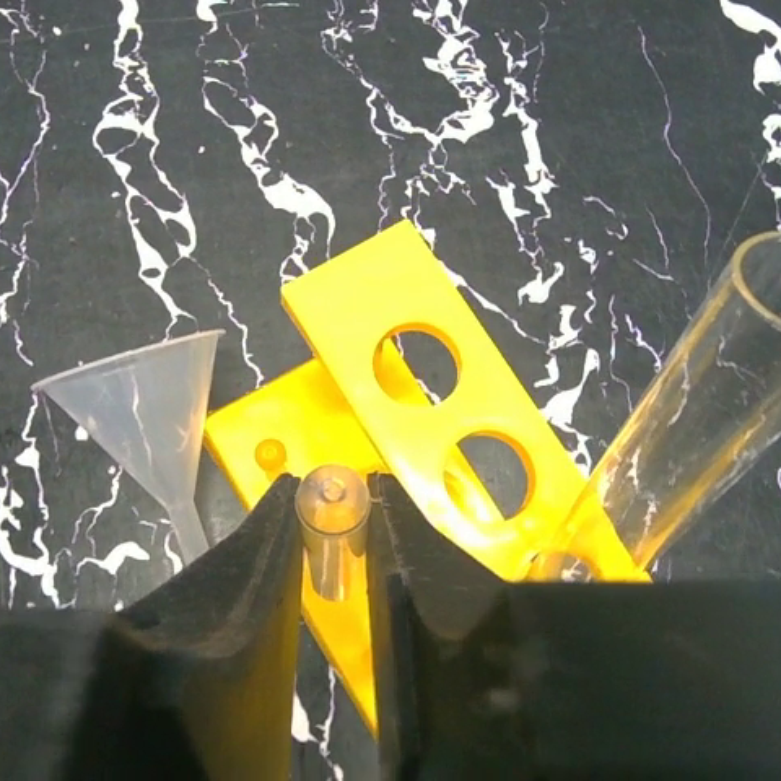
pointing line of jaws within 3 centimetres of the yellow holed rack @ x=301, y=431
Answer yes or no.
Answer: No.
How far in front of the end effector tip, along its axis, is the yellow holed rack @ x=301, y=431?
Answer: Roughly 6.4 centimetres.
